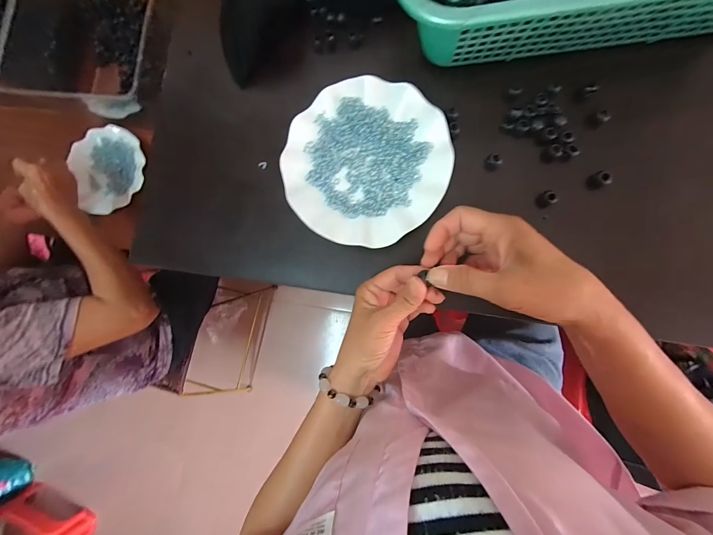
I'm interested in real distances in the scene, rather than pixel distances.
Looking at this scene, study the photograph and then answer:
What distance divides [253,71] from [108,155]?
46.4 cm

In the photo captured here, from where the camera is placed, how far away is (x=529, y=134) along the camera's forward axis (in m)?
0.331

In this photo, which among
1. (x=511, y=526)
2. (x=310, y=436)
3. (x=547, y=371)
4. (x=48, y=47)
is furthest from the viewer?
(x=48, y=47)

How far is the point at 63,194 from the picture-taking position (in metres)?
0.516

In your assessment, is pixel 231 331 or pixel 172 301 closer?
pixel 172 301

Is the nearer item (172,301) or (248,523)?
(248,523)

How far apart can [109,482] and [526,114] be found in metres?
1.954

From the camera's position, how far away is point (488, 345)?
19.36 inches

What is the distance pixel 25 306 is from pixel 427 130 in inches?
23.91

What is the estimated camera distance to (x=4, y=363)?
412 millimetres

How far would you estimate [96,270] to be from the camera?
0.504 meters

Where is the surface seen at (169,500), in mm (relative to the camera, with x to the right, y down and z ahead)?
(-917, 1140, 1482)

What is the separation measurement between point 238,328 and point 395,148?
0.986 metres

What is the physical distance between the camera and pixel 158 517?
1.444 m

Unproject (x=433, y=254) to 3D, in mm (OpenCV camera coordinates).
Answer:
(69, -11, 268)

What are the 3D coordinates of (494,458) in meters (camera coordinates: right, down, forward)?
(0.086, 0.119, 0.189)

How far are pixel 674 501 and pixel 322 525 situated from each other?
28.9 centimetres

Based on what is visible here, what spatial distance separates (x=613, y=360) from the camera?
230 mm

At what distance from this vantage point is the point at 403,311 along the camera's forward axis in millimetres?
272

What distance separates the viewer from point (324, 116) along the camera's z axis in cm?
35.2

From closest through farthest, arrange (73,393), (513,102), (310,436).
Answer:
(310,436) < (513,102) < (73,393)

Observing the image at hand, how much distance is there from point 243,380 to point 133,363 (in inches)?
18.36

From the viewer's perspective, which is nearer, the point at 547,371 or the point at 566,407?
the point at 566,407
